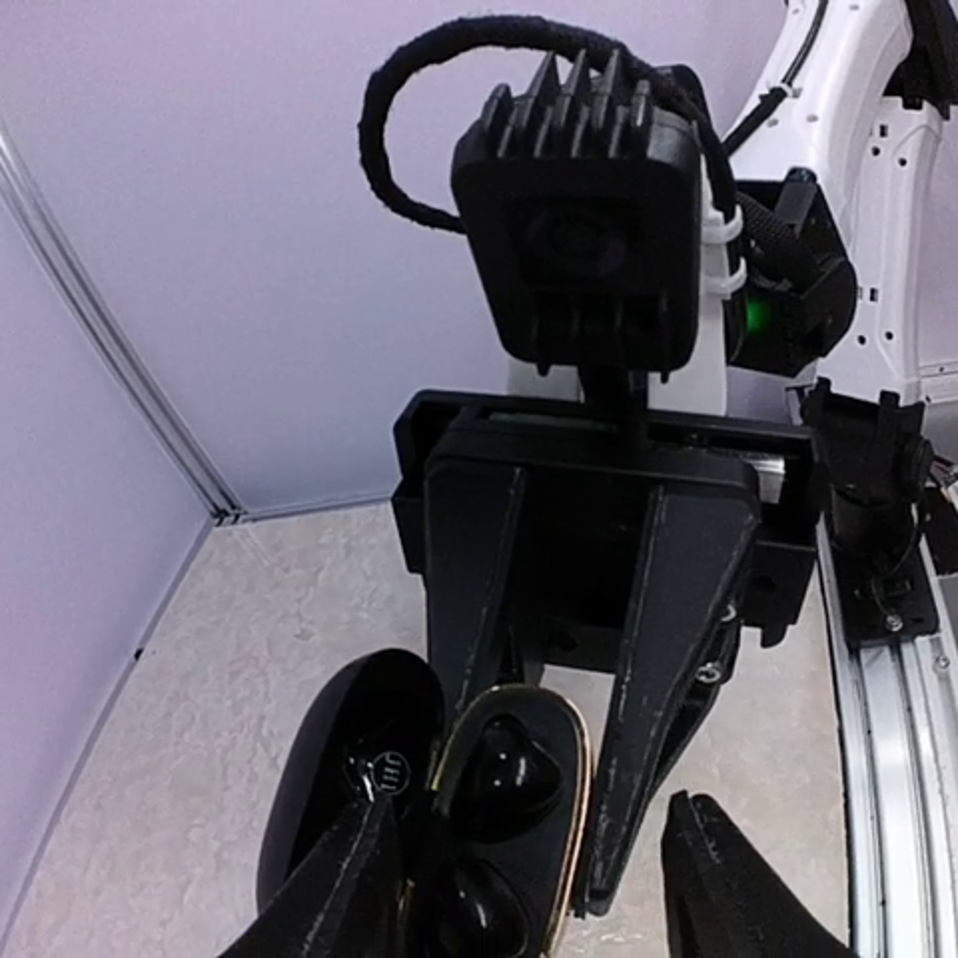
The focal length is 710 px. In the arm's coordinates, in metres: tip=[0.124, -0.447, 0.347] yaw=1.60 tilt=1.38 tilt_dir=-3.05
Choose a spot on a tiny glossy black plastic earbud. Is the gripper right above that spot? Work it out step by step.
Tiny glossy black plastic earbud: pixel (509, 787)
Where the gripper would land: (527, 829)
Error right in the image ≈ -0.001 m
Error up in the image ≈ 0.005 m
Image right, in the arm's axes = (cos(yaw), sin(yaw)) = (cos(1.60), sin(1.60)) = (-0.029, 1.000)
Image up, in the arm's axes = (-sin(yaw), cos(yaw)) = (-1.000, -0.029)
Move = error right · image right + error up · image up = -0.001 · (-0.029, 1.000) + 0.005 · (-1.000, -0.029) = (-0.005, -0.001) m
Goal = tip + move = (0.124, -0.447) + (-0.005, -0.001) = (0.119, -0.448) m
Distance to move = √((-0.005)² + (-0.001)²) = 0.005 m
Lined up (within 0.02 m)? 0.005 < 0.02, so yes
